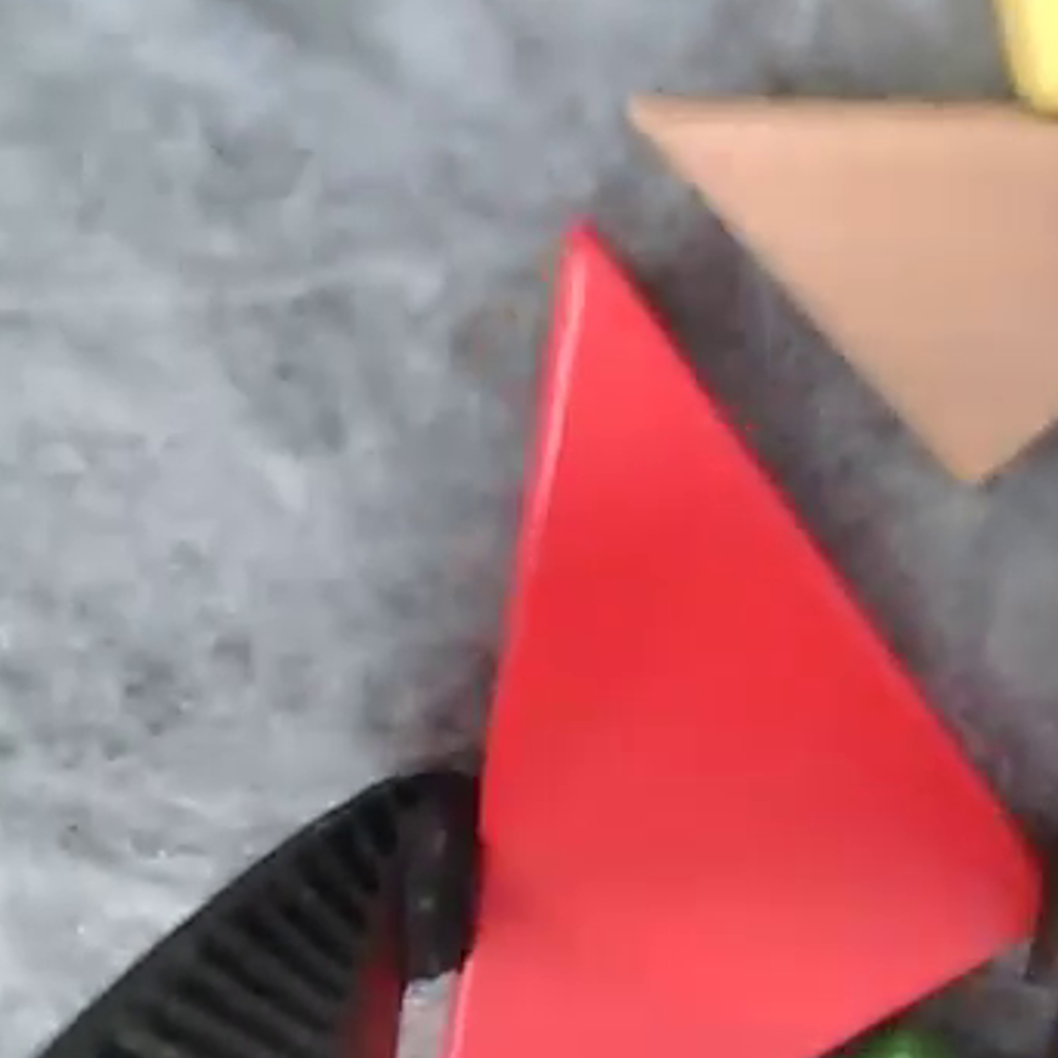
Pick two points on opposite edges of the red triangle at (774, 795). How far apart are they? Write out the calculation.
Real span ≈ 4.2 cm
Edges: (490, 754), (1013, 831)
Apparent span = √((1013 − 490)² + (831 − 754)²) = 529 px
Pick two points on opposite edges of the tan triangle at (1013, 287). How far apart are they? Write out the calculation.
Real span ≈ 2.3 cm
Edges: (1009, 457), (1019, 114)
Apparent span = √((1019 − 1009)² + (457 − 114)²) = 343 px
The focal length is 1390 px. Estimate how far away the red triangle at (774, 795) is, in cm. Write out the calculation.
Depth = focal length × real span / apparent span = 1390 × 4.2 / 529 = 11.0 cm
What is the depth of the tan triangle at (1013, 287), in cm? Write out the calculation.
Depth = focal length × real span / apparent span = 1390 × 2.3 / 343 = 9.3 cm
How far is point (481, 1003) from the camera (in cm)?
11.7
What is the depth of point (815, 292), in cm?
9.2
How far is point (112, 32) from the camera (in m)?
0.093
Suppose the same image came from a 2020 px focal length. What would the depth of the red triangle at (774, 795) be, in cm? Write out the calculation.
Depth = focal length × real span / apparent span = 2020 × 4.2 / 529 = 16.0 cm
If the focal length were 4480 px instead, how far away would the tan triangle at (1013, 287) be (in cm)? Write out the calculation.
Depth = focal length × real span / apparent span = 4480 × 2.3 / 343 = 30.0 cm
